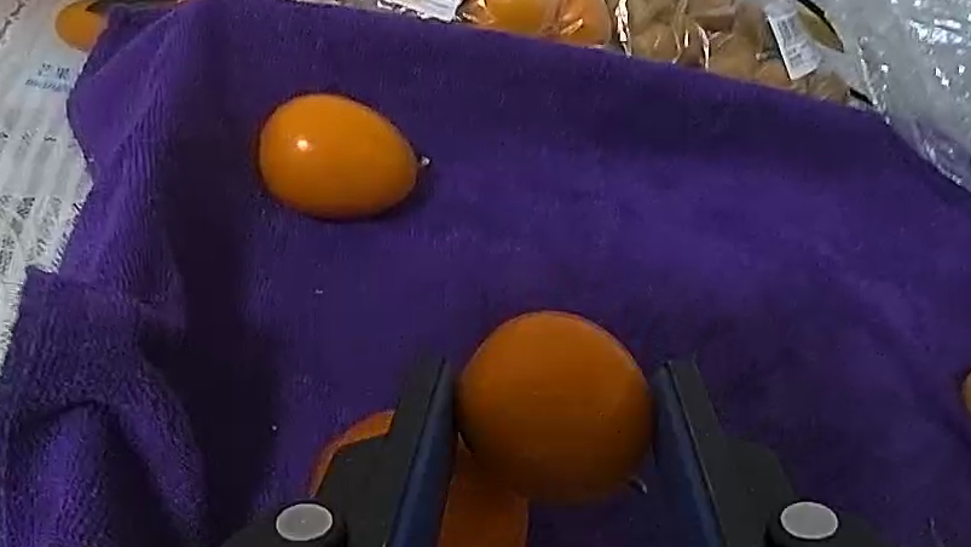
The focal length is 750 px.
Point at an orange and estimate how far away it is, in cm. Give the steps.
Location: (554, 402)
Edge pixels: (472, 354), (640, 462)
Size in pixels = sqrt((640 - 472)**2 + (462 - 354)**2) = 200 px
True size ~ 3.2 cm
Distance = focal length * true size / size in pixels = 750 * 3.2 / 200 = 12.0 cm
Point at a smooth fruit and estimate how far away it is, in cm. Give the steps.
Location: (333, 156)
Edge pixels: (316, 217), (358, 103)
Size in pixels = sqrt((358 - 316)**2 + (217 - 103)**2) = 121 px
True size ~ 3.1 cm
Distance = focal length * true size / size in pixels = 750 * 3.1 / 121 = 19.2 cm
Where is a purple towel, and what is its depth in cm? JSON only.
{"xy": [204, 337], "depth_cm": 14.1}
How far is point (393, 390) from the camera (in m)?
0.164
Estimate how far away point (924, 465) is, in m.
0.200
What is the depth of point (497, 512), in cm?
12.3
